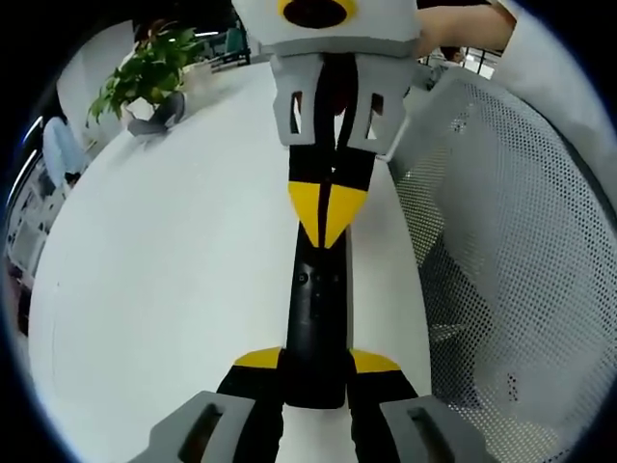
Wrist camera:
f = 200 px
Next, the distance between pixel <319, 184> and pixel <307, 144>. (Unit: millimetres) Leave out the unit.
27
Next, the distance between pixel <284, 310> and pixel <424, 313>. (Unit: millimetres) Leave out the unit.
110
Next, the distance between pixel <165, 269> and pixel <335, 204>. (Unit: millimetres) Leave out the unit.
172
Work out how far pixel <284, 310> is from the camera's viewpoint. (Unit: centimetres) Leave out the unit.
14.5
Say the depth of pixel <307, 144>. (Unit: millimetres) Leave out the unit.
113
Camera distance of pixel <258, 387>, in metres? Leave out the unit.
0.065
